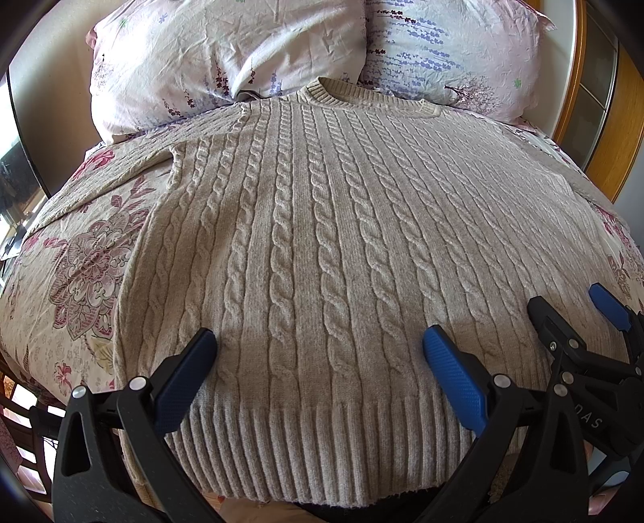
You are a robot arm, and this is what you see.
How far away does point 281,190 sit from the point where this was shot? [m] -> 0.173m from the camera.
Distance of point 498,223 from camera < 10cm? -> Nope.
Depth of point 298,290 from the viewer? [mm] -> 123mm.
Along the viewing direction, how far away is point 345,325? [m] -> Estimated at 0.111m.
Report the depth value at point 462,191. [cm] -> 18.0cm or so.
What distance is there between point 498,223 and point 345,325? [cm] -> Approximately 14.9cm.
